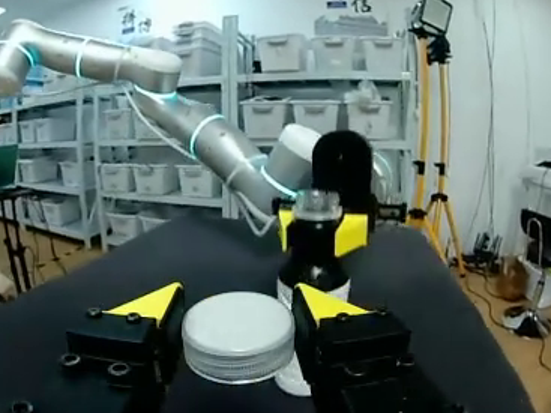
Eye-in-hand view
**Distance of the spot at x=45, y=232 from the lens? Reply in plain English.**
The spot at x=45, y=232 appears at a camera distance of 266.9 cm.

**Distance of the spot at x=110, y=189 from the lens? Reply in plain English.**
The spot at x=110, y=189 appears at a camera distance of 222.3 cm.

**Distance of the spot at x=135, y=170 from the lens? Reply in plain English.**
The spot at x=135, y=170 appears at a camera distance of 208.6 cm.

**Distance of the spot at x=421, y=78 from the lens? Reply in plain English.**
The spot at x=421, y=78 appears at a camera distance of 161.4 cm.

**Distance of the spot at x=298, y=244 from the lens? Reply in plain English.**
The spot at x=298, y=244 appears at a camera distance of 25.0 cm.

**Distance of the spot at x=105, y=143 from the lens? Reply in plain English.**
The spot at x=105, y=143 appears at a camera distance of 220.4 cm.

